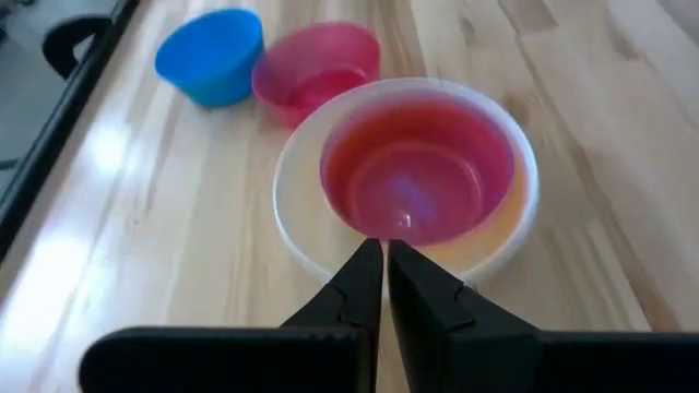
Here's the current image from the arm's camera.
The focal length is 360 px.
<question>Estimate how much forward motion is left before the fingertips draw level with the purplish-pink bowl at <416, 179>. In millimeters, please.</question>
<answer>The purplish-pink bowl at <416, 179> is 159 mm ahead.</answer>
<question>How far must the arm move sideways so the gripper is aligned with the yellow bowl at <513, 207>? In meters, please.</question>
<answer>I'd say 0.082 m to the right.</answer>
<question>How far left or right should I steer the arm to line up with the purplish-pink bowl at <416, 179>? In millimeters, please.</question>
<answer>Roughly 37 mm to the right for the purplish-pink bowl at <416, 179>.</answer>
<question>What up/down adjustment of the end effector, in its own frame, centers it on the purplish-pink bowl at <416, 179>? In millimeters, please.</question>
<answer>The up/down offset of the purplish-pink bowl at <416, 179> from the tool axis, in the tool frame, is 21 mm down.</answer>
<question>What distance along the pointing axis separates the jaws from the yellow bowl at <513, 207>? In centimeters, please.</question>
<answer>9.2 cm or so.</answer>
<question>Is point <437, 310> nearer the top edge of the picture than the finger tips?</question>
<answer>No.</answer>
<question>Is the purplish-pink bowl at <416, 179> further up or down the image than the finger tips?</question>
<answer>The purplish-pink bowl at <416, 179> is further up in the image.</answer>
